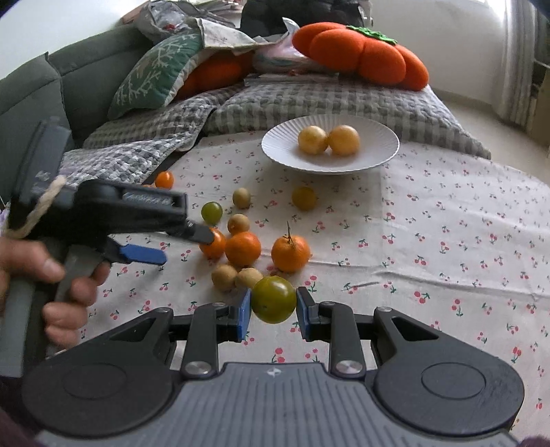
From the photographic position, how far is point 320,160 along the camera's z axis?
0.38m

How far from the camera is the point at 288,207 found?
1.069 ft

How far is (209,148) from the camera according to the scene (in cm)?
49.7

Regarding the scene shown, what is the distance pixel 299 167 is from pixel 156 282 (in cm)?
21.9

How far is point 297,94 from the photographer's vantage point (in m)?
0.48

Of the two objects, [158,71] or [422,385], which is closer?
[422,385]

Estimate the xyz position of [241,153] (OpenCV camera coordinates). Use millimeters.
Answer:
(-57, -147, 451)

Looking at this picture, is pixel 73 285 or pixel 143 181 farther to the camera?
pixel 143 181

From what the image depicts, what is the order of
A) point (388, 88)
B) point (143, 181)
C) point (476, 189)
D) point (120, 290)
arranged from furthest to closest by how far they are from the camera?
point (388, 88) → point (143, 181) → point (476, 189) → point (120, 290)

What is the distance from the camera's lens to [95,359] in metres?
0.05

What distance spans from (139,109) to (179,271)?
2.171 ft

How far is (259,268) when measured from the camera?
0.863ft

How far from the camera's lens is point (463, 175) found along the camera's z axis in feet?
1.10

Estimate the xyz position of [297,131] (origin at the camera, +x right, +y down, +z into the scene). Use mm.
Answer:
(44, -180, 424)

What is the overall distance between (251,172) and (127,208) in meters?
0.27

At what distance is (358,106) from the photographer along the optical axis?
430 mm

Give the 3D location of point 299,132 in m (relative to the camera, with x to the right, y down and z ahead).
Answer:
(0.043, -0.163, 0.389)

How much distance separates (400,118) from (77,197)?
49.7 cm

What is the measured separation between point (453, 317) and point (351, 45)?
21.36 inches

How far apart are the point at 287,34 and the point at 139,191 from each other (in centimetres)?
75.8

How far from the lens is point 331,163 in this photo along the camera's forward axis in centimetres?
37.1

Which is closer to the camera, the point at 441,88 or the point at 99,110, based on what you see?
the point at 99,110

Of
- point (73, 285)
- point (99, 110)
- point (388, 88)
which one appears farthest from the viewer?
point (99, 110)
